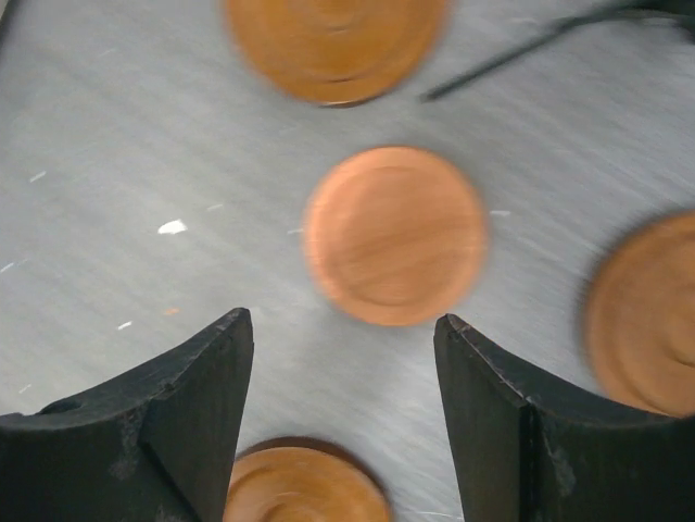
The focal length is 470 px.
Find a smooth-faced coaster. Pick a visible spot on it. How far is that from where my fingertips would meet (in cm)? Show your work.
Where the fingertips would meet: at (342, 324), depth ≈ 14.9 cm
Smooth-faced coaster: at (397, 234), depth ≈ 23.2 cm
Forward = object depth − fingertip depth = 23.2 − 14.9 = 8.3 cm
Right of the fingertips ≈ 2.6 cm
Down from the fingertips ≈ -3.4 cm
Distance = √(forward² + right² + down²) = √(8.3² + 2.6² + (-3.4)²) = 9.3 cm
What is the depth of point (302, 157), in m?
0.239
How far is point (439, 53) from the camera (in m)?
0.225
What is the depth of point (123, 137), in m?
0.250
